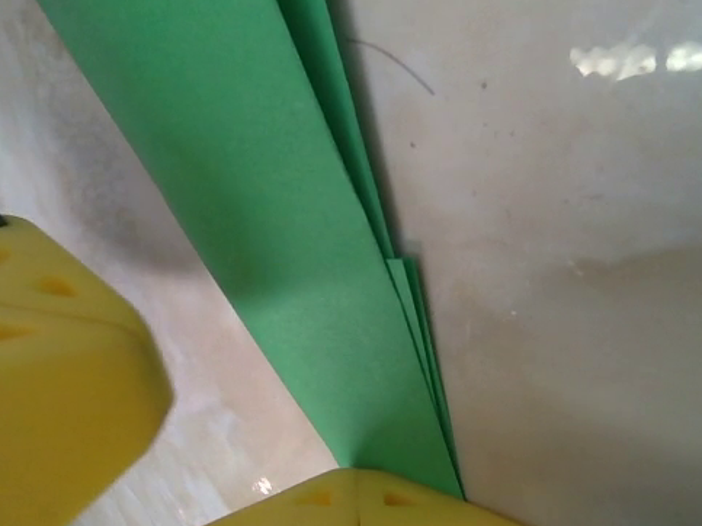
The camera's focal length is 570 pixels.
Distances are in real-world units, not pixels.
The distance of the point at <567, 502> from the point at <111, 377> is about 5 cm.
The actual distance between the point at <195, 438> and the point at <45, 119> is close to 9 cm.
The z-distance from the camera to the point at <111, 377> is 6 cm.
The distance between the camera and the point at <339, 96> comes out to 7 cm.
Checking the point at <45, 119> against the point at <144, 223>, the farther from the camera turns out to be the point at <45, 119>.
